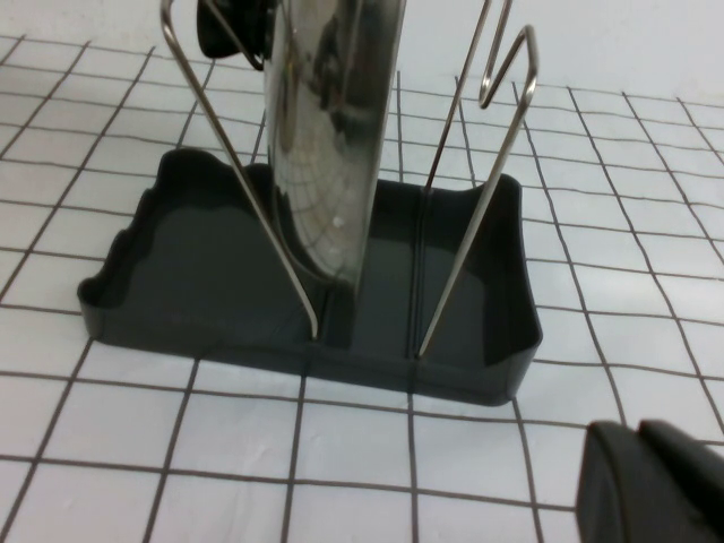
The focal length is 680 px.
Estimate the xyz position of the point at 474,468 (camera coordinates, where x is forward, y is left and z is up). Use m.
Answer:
(0.293, -0.049, -0.078)

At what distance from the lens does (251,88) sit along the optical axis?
1.684ft

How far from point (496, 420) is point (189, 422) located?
0.136m

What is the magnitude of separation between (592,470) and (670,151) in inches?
18.59

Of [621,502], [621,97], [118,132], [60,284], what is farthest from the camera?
[621,97]

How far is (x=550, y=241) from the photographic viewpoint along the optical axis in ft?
1.370

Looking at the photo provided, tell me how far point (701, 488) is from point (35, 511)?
0.240 metres

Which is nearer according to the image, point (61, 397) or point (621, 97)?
point (61, 397)

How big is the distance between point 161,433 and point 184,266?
0.104 m

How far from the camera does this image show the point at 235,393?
1.004 feet

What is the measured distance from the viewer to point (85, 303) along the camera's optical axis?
299 millimetres

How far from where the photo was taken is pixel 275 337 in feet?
0.999

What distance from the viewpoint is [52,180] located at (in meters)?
0.399

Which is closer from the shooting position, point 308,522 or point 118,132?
point 308,522

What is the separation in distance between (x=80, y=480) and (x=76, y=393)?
0.043 meters

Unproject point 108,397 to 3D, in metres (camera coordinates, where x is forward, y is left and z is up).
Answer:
(0.296, 0.108, -0.048)

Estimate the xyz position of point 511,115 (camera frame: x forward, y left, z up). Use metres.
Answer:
(0.528, -0.117, 0.131)

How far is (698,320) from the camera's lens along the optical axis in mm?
381

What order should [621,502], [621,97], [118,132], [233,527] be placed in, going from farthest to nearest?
[621,97] > [118,132] > [233,527] > [621,502]

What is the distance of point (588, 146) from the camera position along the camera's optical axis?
50.9 centimetres

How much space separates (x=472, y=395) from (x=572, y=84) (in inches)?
14.57

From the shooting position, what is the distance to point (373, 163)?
0.228 metres

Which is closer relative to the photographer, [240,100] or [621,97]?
[240,100]
